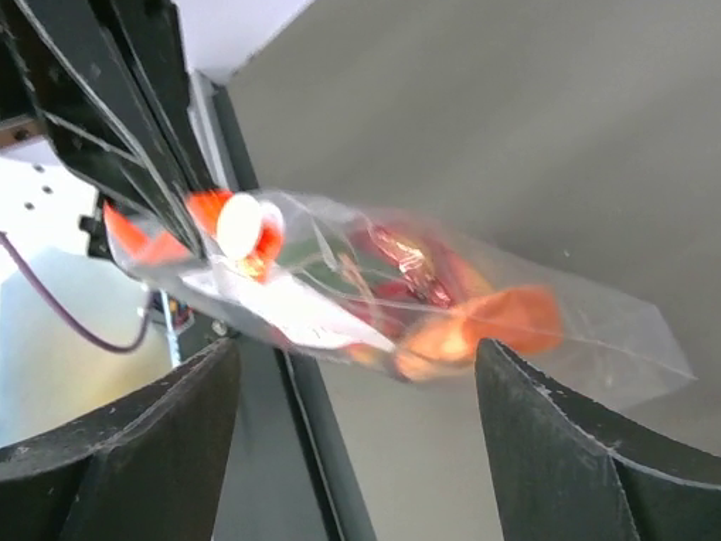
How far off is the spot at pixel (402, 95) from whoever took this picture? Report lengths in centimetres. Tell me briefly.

In this image, the depth of the spot at pixel (402, 95) is roughly 52.8 centimetres.

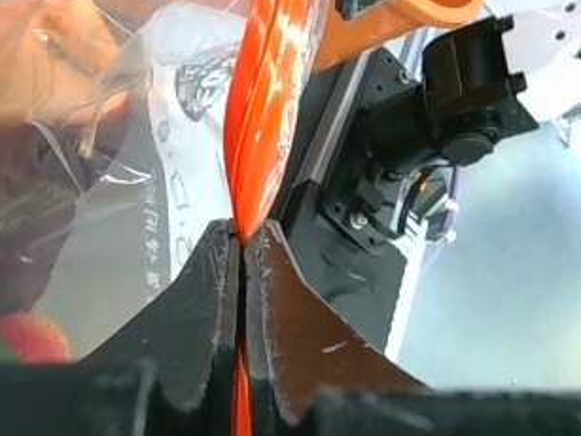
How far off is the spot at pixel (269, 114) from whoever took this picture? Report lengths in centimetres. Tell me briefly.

In this image, the depth of the spot at pixel (269, 114) is roughly 13.7 centimetres.

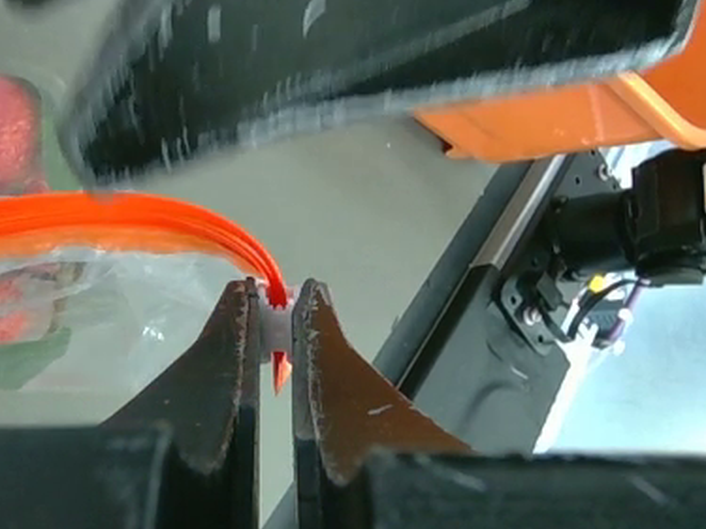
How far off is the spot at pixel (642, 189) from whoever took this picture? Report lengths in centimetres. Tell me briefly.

In this image, the depth of the spot at pixel (642, 189) is roughly 52.5 centimetres.

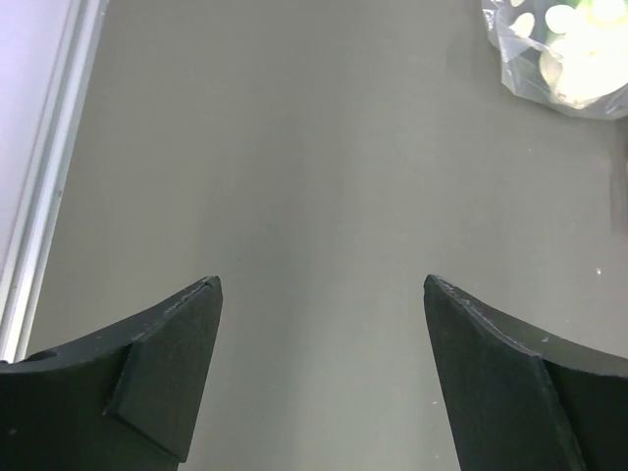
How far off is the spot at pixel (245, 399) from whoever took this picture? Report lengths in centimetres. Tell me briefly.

In this image, the depth of the spot at pixel (245, 399) is roughly 37.5 centimetres.

